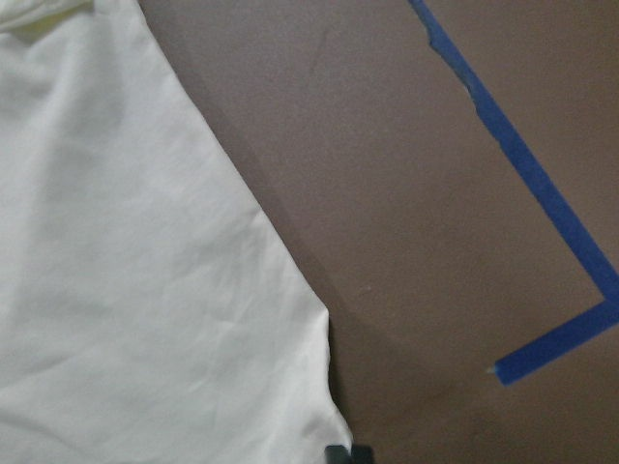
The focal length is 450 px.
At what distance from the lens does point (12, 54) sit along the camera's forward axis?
0.754 feet

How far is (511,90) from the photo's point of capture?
0.664 feet

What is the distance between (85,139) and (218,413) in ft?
0.47

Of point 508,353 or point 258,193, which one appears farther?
point 258,193

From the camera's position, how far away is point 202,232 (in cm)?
20.1

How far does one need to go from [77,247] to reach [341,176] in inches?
5.00

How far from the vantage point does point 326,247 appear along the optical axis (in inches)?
7.79

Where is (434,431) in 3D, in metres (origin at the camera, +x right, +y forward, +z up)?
(0.049, 0.178, -0.080)

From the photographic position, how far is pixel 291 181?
20.6 centimetres

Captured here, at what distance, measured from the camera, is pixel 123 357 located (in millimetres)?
197

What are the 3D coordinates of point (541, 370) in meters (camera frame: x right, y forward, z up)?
(0.092, 0.178, -0.056)

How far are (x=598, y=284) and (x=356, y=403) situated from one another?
4.33 inches

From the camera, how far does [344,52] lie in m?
0.21

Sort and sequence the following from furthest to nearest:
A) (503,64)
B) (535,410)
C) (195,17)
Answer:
(195,17)
(503,64)
(535,410)

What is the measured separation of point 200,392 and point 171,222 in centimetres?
7.6

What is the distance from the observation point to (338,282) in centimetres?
19.4

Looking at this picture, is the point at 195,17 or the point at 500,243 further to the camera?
the point at 195,17

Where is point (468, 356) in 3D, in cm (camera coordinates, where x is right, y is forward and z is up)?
(6.4, 18.2, -5.1)

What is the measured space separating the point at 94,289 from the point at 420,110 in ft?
0.56

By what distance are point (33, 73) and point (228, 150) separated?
0.11m

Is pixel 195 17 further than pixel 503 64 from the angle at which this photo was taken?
Yes

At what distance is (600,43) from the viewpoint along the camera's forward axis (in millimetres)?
202

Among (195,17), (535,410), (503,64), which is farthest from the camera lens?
(195,17)
